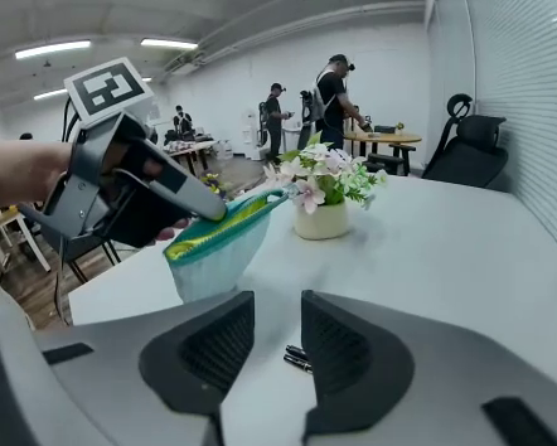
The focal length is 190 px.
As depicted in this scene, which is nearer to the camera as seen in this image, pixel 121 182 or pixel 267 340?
pixel 121 182

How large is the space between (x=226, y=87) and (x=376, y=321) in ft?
18.312

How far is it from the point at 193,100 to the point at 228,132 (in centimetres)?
184.2

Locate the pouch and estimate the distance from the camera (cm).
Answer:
(212,243), 15.9 cm

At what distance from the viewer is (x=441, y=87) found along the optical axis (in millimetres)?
1970

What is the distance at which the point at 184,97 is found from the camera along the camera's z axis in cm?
504.0

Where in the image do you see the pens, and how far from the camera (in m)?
(298, 355), 0.208 m

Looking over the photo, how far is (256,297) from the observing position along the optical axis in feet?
0.981

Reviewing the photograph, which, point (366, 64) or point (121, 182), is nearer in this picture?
point (121, 182)

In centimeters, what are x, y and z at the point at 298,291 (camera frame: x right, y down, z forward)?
(3.1, 11.1, 30.2)

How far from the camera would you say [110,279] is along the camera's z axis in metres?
0.328

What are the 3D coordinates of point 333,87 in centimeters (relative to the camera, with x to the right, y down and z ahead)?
(49.1, -118.3, 140.3)

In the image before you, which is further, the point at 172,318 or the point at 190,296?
the point at 190,296

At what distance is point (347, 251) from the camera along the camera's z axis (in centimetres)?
37.0

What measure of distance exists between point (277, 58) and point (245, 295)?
4.629 metres

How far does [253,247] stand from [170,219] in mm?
94

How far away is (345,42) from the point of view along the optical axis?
2.400m

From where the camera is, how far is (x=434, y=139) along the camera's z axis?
2377mm

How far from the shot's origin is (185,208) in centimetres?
15.9
